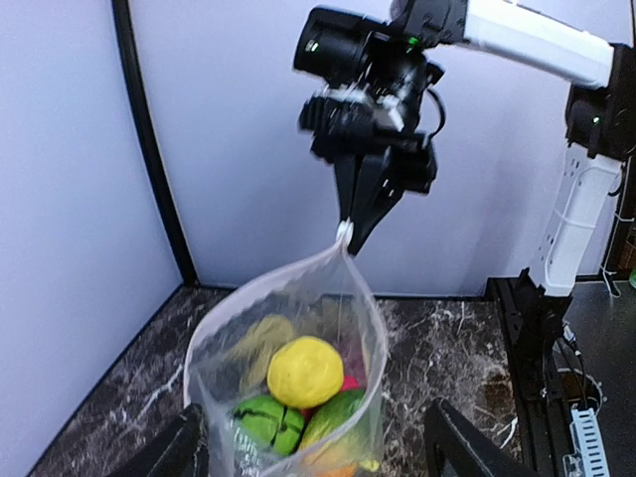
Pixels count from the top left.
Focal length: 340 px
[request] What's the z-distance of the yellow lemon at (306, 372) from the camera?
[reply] 0.293 m
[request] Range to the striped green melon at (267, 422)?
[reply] 0.274 m
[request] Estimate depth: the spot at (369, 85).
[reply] 0.285 m
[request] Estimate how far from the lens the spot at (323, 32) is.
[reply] 0.267 m
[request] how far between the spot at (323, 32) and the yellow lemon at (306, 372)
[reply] 0.307 m
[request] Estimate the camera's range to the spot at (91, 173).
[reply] 0.566 m
